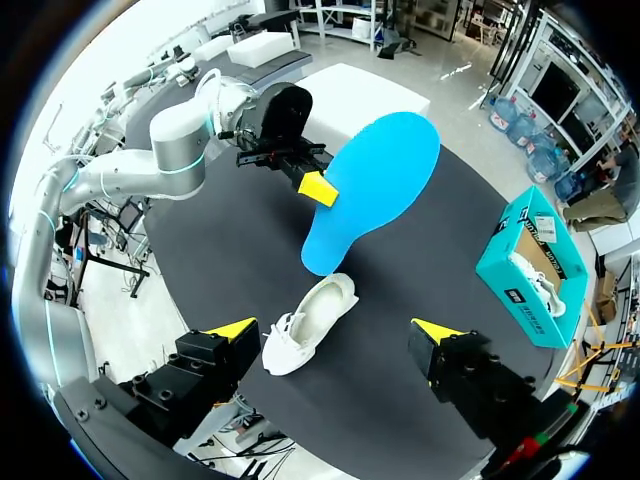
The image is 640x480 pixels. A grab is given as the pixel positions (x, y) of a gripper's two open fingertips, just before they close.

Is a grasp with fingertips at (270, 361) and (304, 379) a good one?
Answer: No

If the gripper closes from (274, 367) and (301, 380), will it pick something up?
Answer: No

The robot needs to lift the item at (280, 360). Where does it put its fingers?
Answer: [[298, 303], [333, 328]]

